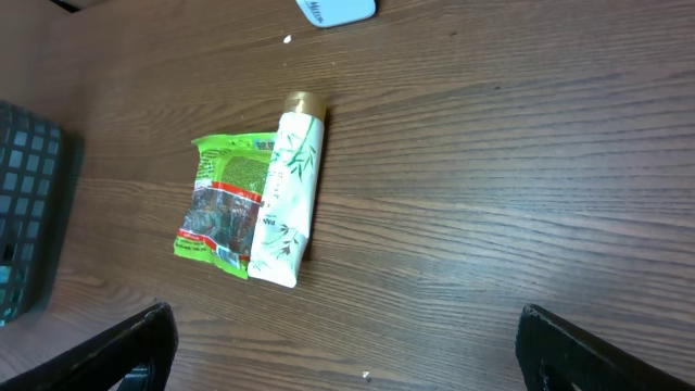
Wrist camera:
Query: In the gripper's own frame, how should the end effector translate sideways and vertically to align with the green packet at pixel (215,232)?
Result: Left by 15.6 cm, down by 14.7 cm
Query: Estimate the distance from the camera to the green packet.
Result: 42.2 cm
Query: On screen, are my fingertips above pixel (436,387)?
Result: Yes
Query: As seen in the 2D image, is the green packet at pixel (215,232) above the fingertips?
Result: Yes
